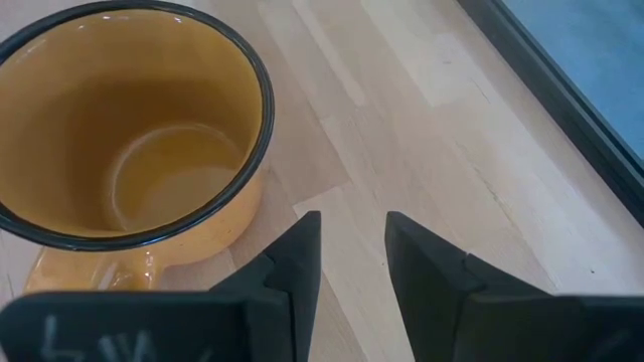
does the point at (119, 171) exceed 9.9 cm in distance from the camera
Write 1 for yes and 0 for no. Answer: 1
